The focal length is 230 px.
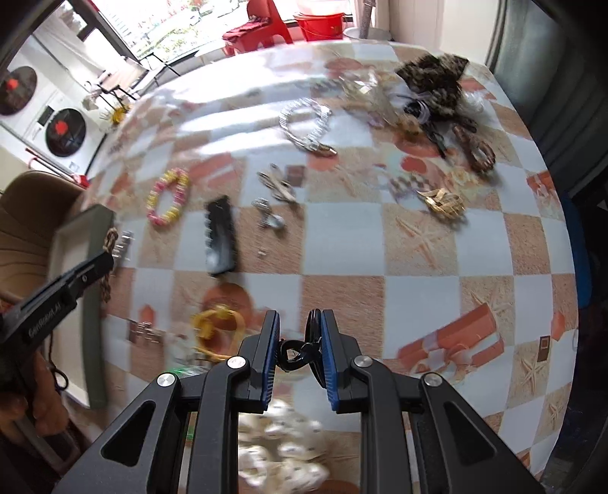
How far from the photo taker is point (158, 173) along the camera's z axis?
266 mm

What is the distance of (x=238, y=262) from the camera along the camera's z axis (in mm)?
203

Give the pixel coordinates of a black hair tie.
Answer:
(304,348)

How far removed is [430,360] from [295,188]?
0.620 ft

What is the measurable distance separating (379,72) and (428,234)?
0.242 metres

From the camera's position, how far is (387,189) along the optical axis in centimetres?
19.2

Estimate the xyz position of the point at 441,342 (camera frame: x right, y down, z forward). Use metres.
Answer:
(0.113, 0.065, 0.150)

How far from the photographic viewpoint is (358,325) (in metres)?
0.169

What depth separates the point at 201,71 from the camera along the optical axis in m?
0.321

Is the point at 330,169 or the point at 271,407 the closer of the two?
the point at 271,407

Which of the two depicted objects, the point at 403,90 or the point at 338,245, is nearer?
the point at 338,245

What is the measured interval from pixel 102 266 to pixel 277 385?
0.591ft

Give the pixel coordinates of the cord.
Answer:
(111, 239)

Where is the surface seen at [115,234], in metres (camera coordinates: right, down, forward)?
(-0.169, -0.023, 0.168)

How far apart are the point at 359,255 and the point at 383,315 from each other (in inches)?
2.04

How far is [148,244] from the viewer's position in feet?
0.770

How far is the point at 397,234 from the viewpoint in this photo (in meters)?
0.180

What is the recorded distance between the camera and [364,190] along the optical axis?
0.643 feet

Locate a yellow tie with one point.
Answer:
(217, 323)

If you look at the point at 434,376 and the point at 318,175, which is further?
the point at 318,175
